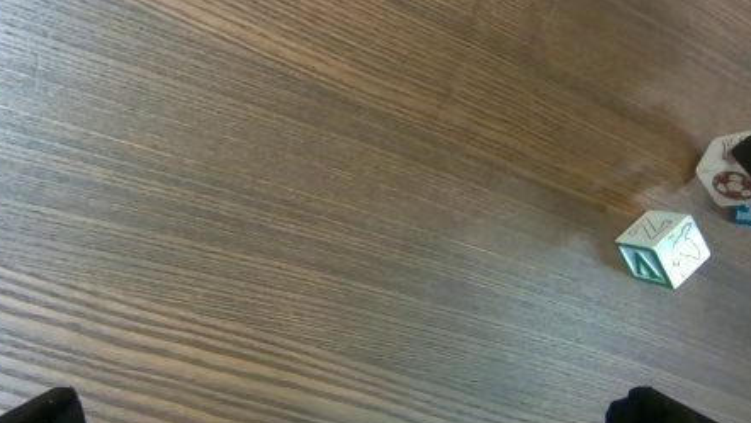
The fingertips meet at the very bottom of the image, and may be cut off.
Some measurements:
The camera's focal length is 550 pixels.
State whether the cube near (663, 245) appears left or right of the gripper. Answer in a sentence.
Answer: With the gripper as reference, the cube near (663, 245) sits to the right.
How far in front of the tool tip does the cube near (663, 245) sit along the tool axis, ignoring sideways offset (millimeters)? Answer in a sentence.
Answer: Along the tool axis, the cube near (663, 245) sits beyond the tool tip by 184 millimeters.
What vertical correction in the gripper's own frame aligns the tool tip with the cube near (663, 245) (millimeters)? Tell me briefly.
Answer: Shift 66 millimeters down.
